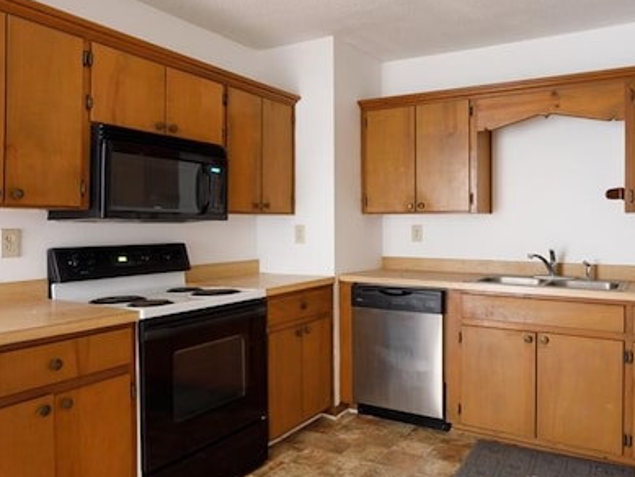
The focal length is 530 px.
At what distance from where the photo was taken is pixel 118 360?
214 centimetres

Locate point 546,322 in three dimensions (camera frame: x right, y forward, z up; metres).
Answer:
(1.23, 2.76, -0.45)

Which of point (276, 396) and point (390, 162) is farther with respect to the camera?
point (390, 162)

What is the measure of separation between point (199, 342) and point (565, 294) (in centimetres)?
184

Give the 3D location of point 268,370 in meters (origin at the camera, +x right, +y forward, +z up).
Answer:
(-0.26, 2.92, -0.71)

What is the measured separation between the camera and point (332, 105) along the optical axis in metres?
3.46

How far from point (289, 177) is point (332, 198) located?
0.32m

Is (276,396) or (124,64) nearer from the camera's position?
(124,64)

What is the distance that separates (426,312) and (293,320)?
2.59 ft

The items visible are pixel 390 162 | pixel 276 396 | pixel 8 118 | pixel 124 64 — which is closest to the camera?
pixel 8 118

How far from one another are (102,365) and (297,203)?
5.95 ft

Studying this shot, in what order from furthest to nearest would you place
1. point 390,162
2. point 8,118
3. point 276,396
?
point 390,162
point 276,396
point 8,118

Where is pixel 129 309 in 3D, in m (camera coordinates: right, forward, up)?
(-0.74, 2.20, -0.28)

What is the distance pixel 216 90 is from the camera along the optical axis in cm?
297

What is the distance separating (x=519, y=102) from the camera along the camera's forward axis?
10.1 feet

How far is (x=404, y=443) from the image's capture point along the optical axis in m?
3.01

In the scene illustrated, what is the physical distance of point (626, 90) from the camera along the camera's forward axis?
9.01ft

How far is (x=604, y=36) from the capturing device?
314cm

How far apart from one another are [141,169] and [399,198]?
5.57ft

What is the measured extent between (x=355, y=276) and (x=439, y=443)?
1100 mm

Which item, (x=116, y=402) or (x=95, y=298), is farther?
(x=95, y=298)

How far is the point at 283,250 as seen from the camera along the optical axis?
144 inches

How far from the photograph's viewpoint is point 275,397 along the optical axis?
2.98 m
